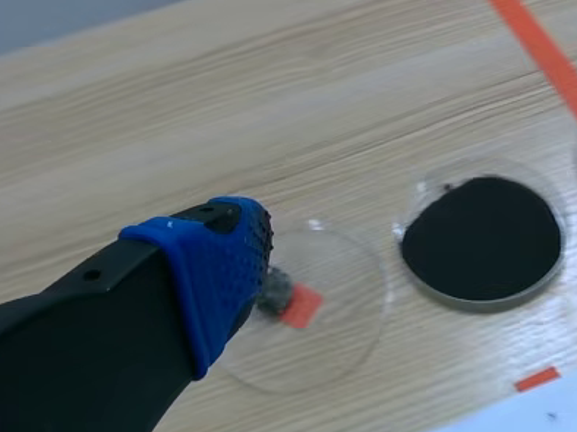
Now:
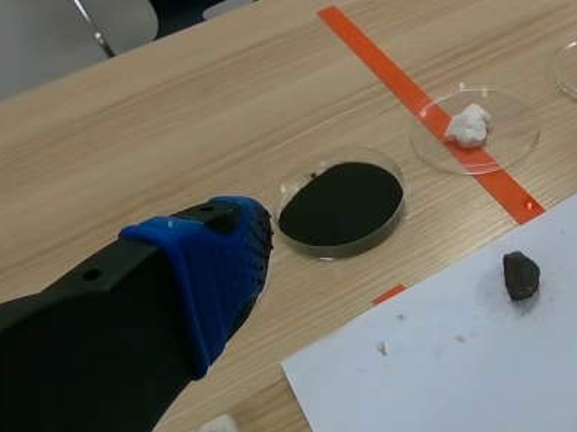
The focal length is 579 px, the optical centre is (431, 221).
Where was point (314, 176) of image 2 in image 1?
[448, 189]
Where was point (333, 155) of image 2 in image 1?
[474, 163]
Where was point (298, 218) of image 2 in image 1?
[425, 246]
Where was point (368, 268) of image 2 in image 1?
[511, 334]
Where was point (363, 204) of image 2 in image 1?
[511, 241]
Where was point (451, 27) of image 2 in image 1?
out of view
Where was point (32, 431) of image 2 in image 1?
on the gripper
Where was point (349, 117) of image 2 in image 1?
[497, 113]
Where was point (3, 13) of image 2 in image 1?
out of view
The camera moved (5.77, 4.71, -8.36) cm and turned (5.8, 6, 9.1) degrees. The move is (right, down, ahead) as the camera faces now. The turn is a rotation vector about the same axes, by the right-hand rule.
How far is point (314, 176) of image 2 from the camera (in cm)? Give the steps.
In image 1: (448, 189)
Lens distortion: small
With the camera's turn undone = (448, 189) rotated by (-5.8, -6, -9.1) degrees = (387, 250)
Parallax in y = 250 - 176 = 74 px
Pixels from centre = 250 - 221 = 29 px
Depth = (focal length · move down - pixels from centre · move ahead) / parallax = (579 · 4.71 - 29 · (-8.36)) / 74 = (2727.09 - (-242.44)) / 74 = 2969.53 / 74 = 40.1 cm
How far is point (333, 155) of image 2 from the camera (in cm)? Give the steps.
In image 1: (474, 163)
Lens distortion: small
With the camera's turn undone = (474, 163) rotated by (-5.8, -6, -9.1) degrees = (408, 220)
Parallax in x = 408 - 333 = 75 px
Pixels from centre = 408 - 431 = -23 px
Depth = (focal length · move right - pixels from centre · move ahead) / parallax = (579 · 5.77 - (-23) · (-8.36)) / 75 = (3340.83 - 192.28) / 75 = 3148.55 / 75 = 42.0 cm
